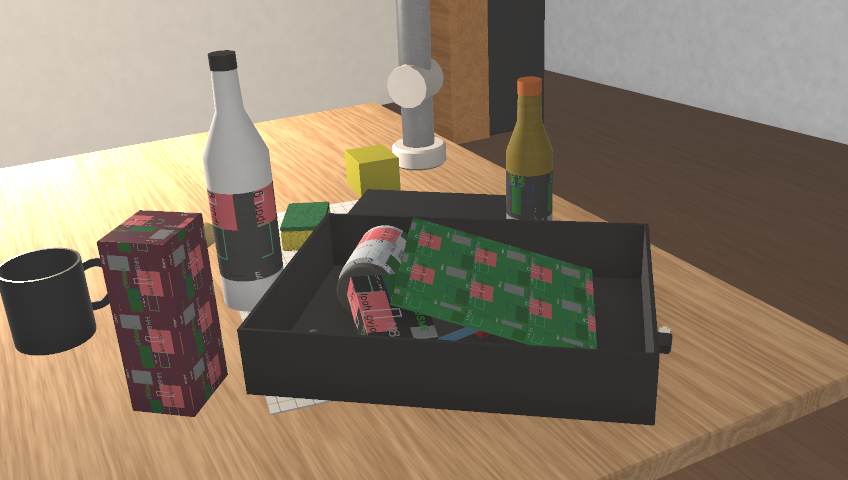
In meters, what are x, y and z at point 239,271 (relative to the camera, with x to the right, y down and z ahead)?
(-0.216, 0.037, 1.030)

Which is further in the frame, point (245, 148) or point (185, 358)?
point (245, 148)

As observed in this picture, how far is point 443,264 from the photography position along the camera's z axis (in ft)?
3.117

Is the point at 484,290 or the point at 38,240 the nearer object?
the point at 484,290

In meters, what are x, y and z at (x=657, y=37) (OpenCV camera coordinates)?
(1.251, -1.085, 4.714)

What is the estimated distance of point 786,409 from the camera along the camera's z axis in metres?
0.842

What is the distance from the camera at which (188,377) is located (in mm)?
843

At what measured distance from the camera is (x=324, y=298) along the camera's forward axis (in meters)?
1.067

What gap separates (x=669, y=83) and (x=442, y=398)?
165.93 inches

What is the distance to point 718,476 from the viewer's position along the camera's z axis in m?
1.959

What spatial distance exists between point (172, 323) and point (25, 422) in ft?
0.637

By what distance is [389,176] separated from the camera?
138.5 centimetres

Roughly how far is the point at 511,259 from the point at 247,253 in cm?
30.5

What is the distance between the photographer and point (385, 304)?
91.1 centimetres

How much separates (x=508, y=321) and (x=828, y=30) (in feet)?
11.790

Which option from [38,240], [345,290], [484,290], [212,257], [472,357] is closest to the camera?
[472,357]

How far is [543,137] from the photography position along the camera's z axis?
3.610 ft
